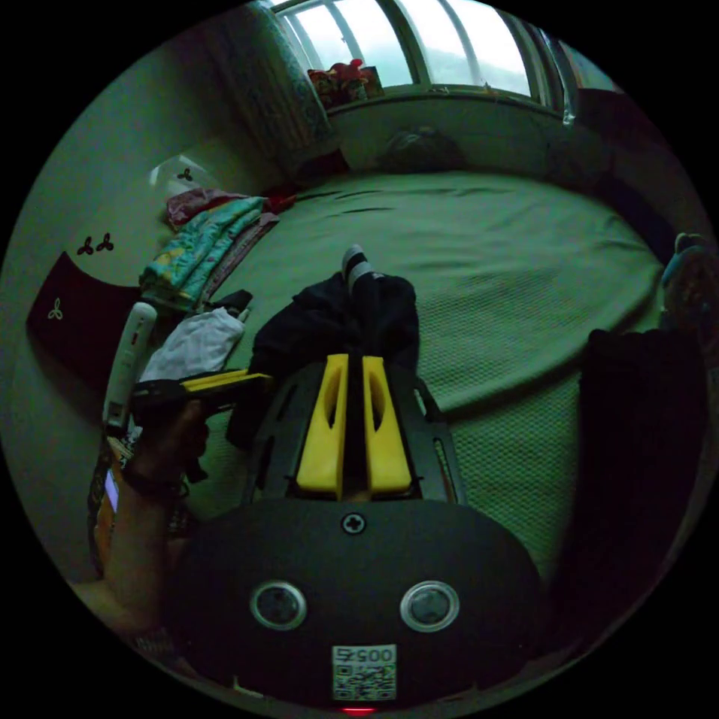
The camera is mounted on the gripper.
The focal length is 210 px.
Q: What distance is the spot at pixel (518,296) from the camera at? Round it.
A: about 0.28 metres
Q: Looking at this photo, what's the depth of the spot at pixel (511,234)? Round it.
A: about 0.37 metres
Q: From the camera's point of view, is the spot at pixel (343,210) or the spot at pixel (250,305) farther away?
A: the spot at pixel (343,210)
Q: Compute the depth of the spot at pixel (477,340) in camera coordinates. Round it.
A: about 0.27 metres
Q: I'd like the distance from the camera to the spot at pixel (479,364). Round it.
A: about 0.25 metres
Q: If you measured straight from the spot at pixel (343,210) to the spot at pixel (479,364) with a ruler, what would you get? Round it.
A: about 0.69 metres
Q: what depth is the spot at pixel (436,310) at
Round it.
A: about 0.31 metres
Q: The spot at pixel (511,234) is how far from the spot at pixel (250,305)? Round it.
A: about 0.65 metres
